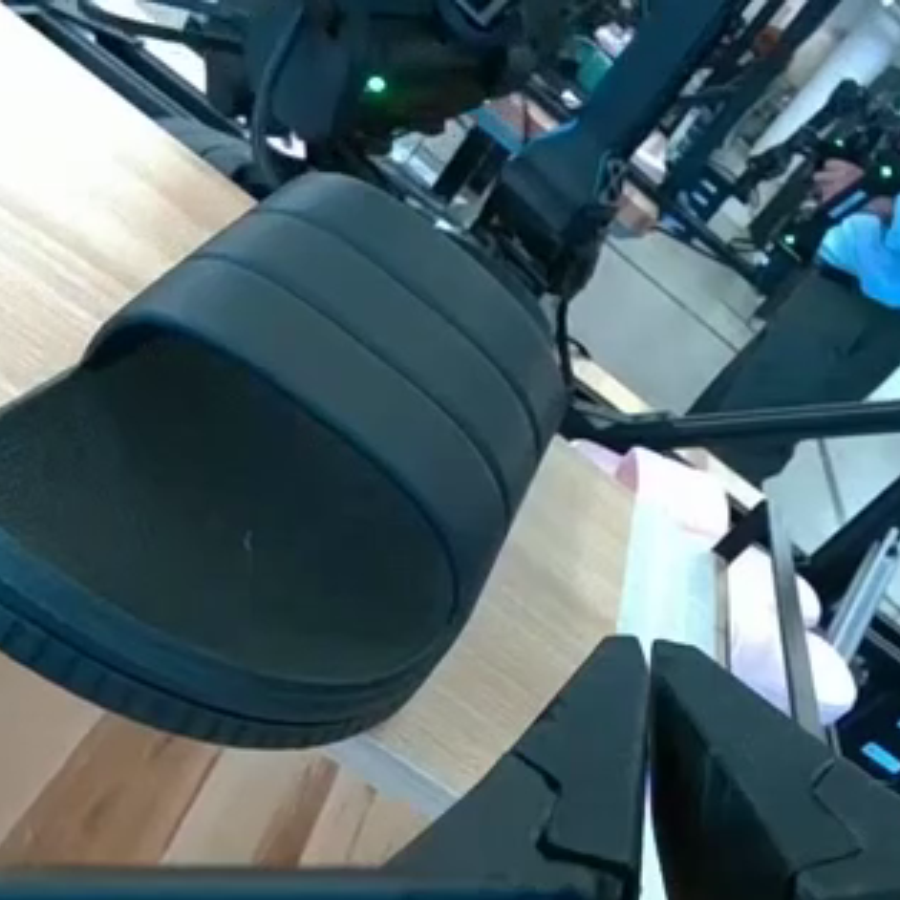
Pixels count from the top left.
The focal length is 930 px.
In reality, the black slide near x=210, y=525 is 9.0 centimetres wide.
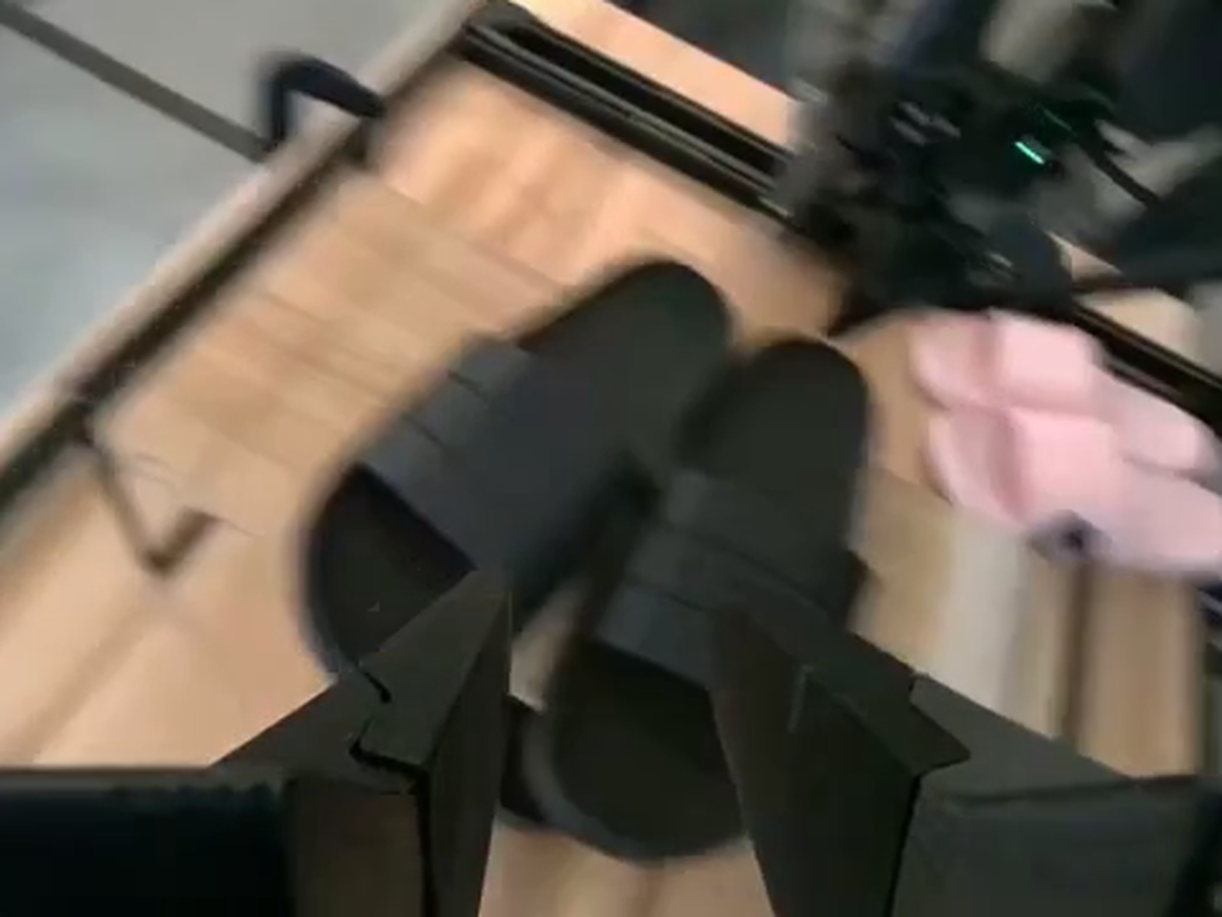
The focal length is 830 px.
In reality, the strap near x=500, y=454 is 7.8 centimetres wide.
